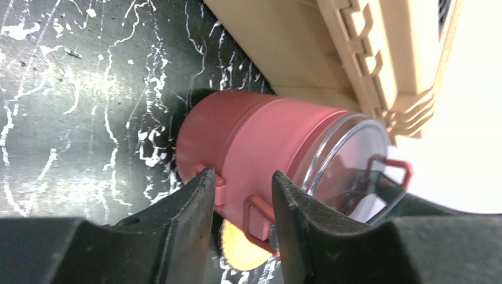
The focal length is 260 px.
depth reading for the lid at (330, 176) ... 196 millimeters.
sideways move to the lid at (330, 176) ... Right 67 millimeters.
